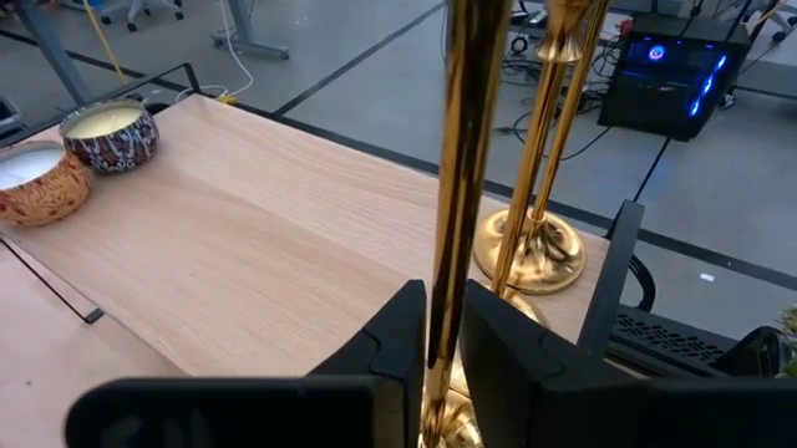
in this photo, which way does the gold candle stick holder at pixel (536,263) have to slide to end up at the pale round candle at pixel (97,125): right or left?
Left

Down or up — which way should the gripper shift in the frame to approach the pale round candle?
Up

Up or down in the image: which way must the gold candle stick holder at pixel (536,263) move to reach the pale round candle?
Up

